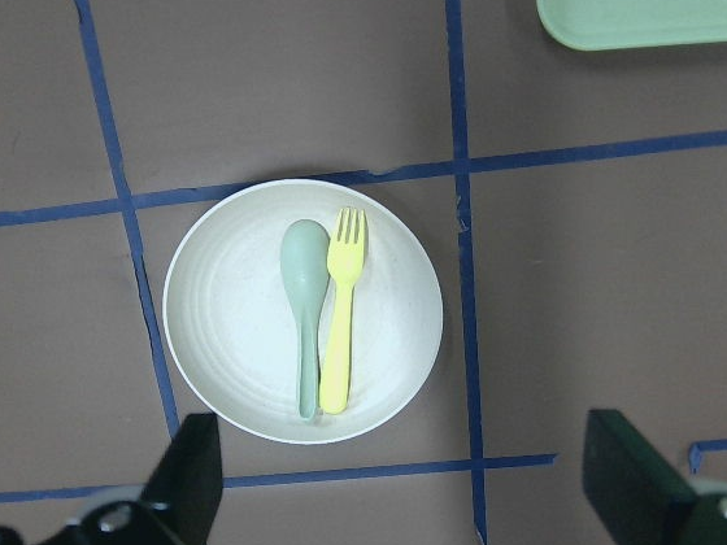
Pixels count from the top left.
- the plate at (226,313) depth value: 18 inches
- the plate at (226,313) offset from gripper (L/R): 5 inches left
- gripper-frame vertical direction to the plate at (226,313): down
